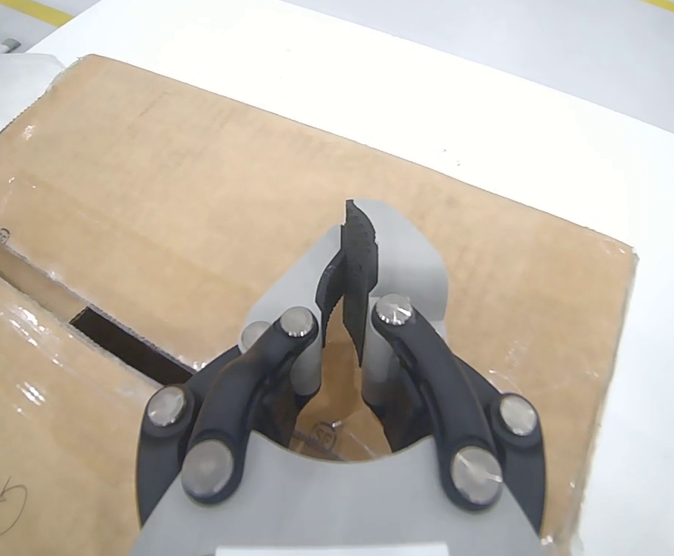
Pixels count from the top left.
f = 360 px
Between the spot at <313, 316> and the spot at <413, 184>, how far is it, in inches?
3.3 in

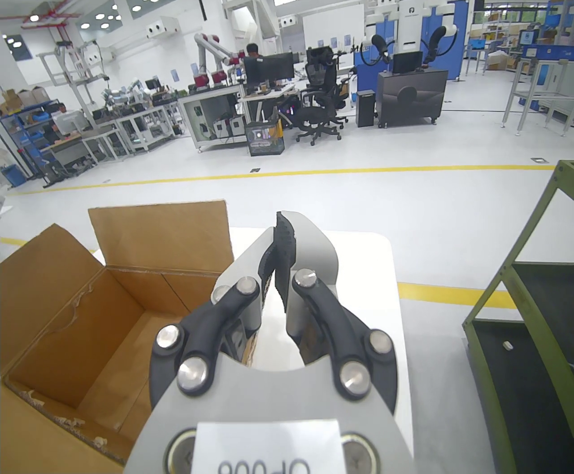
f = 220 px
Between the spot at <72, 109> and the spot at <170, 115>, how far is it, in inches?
84.7 in

